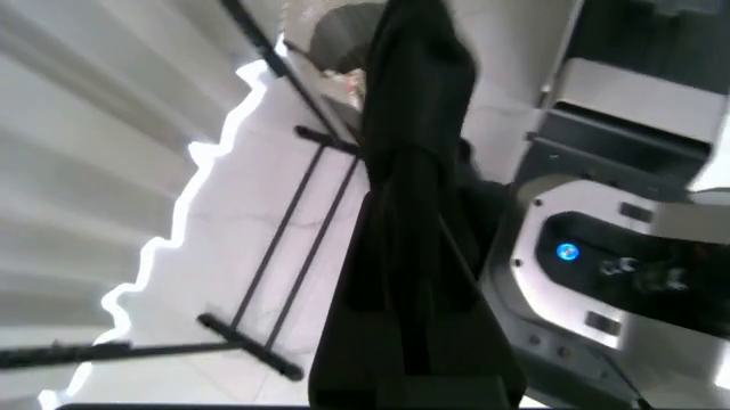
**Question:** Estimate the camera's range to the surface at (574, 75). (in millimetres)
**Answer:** 348 millimetres

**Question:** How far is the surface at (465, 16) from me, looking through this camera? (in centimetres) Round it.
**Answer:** 136 centimetres

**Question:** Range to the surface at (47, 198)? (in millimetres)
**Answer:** 919 millimetres

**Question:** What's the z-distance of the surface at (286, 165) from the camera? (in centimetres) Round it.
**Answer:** 134 centimetres

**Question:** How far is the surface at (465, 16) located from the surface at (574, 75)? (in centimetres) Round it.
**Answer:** 118 centimetres

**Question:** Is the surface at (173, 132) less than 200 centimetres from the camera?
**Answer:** yes

